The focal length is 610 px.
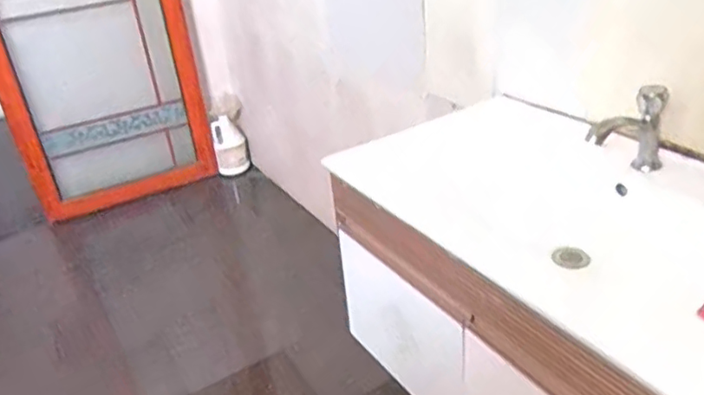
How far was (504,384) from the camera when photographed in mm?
929

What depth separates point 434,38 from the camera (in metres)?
1.385

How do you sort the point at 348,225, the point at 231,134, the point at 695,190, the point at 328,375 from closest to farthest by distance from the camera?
the point at 695,190 → the point at 348,225 → the point at 328,375 → the point at 231,134

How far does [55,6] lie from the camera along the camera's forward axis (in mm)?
1684

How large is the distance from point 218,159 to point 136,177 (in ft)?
1.041

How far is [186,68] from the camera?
2420mm

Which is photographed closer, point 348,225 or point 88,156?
point 348,225

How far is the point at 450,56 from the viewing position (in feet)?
4.532

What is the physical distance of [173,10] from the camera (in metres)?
2.217

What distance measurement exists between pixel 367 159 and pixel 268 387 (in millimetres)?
604

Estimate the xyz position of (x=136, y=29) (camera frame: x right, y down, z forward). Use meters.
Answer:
(-0.741, -0.577, 2.106)

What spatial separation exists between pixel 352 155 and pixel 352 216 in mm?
131

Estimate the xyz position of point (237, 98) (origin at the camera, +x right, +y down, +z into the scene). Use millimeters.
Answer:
(-447, -389, 2401)

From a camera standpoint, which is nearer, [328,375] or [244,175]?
[328,375]

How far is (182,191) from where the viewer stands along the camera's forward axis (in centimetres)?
247.1

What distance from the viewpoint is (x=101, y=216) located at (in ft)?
7.367

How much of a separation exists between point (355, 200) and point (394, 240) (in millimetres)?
107

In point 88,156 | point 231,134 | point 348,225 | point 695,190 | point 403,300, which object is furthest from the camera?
point 231,134

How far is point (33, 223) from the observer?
1.391m

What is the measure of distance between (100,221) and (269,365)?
3.793ft

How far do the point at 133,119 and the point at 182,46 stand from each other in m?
0.393

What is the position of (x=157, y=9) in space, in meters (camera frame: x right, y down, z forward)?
(-0.700, -0.675, 2.199)

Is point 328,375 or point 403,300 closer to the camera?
point 403,300
